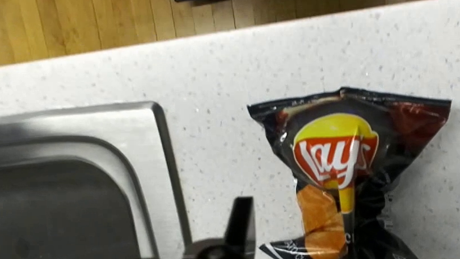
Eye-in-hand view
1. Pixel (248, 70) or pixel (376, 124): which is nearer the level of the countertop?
pixel (248, 70)
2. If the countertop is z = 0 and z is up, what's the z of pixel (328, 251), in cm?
4.6
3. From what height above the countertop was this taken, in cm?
30.5
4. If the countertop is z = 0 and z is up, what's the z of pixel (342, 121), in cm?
5.6
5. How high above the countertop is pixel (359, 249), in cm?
5.2
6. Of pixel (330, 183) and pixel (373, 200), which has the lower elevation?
pixel (373, 200)
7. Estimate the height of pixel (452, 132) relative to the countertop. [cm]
0.0
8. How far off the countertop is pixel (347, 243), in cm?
5.4
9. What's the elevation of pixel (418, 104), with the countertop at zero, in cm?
3.9
